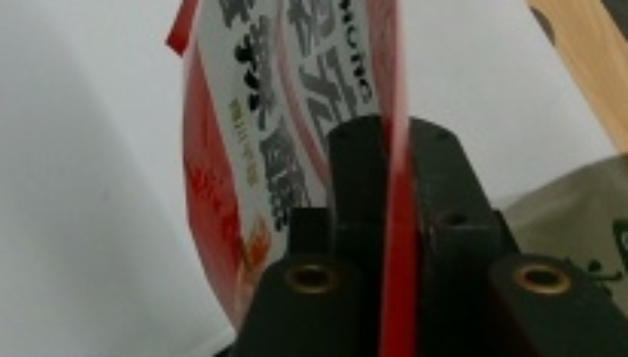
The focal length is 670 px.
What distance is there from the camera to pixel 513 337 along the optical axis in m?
0.07

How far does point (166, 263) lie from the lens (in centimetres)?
36.9

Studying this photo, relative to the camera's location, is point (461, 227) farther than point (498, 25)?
No

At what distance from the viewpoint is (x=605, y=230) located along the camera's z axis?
0.31 metres

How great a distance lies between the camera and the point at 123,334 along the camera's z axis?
0.35m

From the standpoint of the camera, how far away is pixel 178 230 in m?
0.38

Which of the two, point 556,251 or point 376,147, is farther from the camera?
point 556,251

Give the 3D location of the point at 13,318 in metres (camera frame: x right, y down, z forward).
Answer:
(-0.150, 0.070, 0.341)

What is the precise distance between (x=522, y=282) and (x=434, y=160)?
26mm

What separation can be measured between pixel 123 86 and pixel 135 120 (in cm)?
2.1

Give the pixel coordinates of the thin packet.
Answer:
[294, 68]

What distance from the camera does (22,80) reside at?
0.37 m

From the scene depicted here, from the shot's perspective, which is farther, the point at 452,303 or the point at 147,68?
the point at 147,68

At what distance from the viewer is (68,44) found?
378 millimetres

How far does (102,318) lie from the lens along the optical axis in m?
0.35

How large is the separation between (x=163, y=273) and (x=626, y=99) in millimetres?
379

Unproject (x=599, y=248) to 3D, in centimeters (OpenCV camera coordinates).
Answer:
(13.6, 3.3, 31.6)

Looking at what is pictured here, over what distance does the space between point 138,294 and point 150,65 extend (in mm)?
132
